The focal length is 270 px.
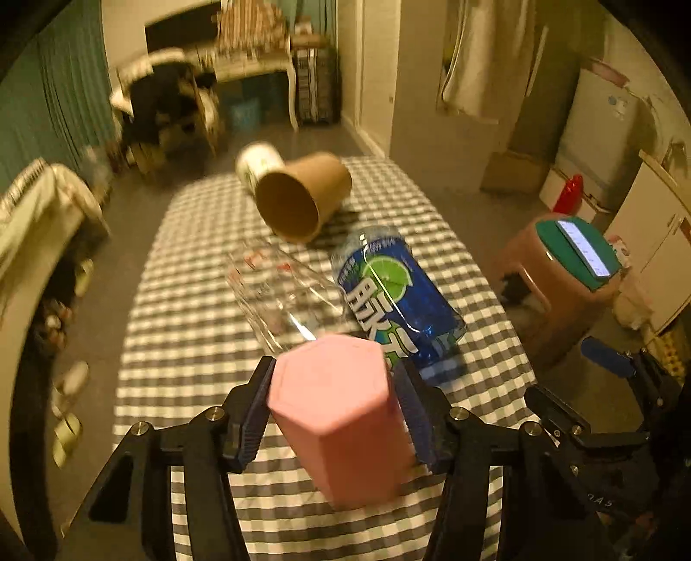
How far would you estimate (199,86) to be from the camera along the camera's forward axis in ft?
3.72

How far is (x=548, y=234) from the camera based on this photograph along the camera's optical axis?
389mm

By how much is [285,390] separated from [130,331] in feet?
0.77

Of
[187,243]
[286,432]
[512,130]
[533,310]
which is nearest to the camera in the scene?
[286,432]

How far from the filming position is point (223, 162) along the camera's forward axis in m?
1.57

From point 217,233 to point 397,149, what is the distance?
1088 mm

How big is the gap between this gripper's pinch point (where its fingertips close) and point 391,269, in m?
0.09

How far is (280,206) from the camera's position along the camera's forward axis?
0.30 m

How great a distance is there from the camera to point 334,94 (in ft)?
5.68

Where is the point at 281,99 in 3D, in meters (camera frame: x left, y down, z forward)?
(0.485, -1.758, 1.876)

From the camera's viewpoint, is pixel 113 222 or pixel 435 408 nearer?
pixel 435 408

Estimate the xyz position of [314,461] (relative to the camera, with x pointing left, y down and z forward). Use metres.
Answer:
(0.009, 0.073, 0.101)

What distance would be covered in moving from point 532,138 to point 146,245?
2272 millimetres

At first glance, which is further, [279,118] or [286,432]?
[279,118]

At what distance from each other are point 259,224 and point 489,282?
0.50 meters

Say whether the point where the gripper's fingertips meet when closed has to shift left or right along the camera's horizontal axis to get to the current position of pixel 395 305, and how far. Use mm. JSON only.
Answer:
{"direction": "right", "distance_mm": 39}

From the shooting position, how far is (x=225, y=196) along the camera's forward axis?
0.37 meters

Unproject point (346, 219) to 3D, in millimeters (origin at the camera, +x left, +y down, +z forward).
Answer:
(-13, -94, 320)

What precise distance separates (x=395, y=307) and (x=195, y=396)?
6.84 inches

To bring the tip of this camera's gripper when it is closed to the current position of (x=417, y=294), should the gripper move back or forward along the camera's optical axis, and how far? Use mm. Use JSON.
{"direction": "forward", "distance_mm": 41}

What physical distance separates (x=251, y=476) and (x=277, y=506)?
1.16 inches

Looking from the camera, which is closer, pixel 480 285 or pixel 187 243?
pixel 480 285

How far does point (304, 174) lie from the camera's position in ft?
0.80

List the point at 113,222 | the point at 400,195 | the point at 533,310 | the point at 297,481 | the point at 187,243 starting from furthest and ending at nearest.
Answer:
the point at 113,222 > the point at 533,310 > the point at 400,195 > the point at 187,243 > the point at 297,481

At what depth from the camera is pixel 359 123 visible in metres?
1.60

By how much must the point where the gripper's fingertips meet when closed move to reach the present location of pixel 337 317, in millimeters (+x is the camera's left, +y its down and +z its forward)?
(-2, -15, 105)

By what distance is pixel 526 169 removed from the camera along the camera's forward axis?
1231 mm
